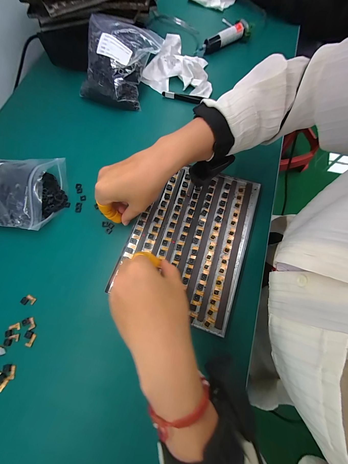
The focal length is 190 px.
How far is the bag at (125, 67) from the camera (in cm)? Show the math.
Edge pixels: (128, 23), (104, 104)
Actual size ≈ 17.1 cm
Size in the image = √((128 - 104)² + (104 - 23)²) = 84 px
Distance from the camera = focal length × actual size / size in the image = 190 × 17.1 / 84 = 38.7 cm
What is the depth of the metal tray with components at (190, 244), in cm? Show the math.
Edge pixels: (230, 176), (192, 325)
Actual size ≈ 24.8 cm
Size in the image = √((230 - 192)² + (325 - 176)²) = 154 px
Distance from the camera = focal length × actual size / size in the image = 190 × 24.8 / 154 = 30.6 cm
